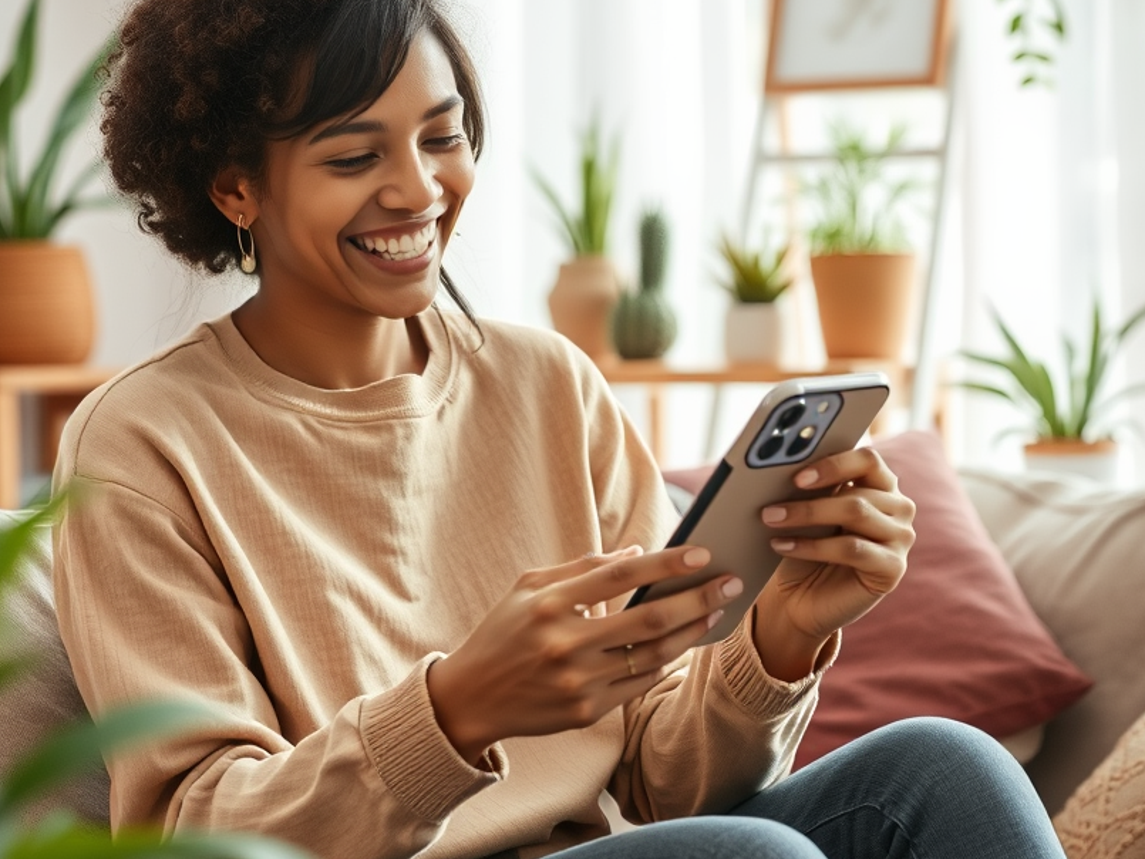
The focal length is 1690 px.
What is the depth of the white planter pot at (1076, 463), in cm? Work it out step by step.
Opposite edges: (1024, 460), (1116, 460)
Physical size ≈ 14.2 cm
Apparent size = 1116 − 1024 = 92 px
Distance = focal length × physical size ÷ apparent size = 1690 × 14.2 ÷ 92 = 260.8 cm
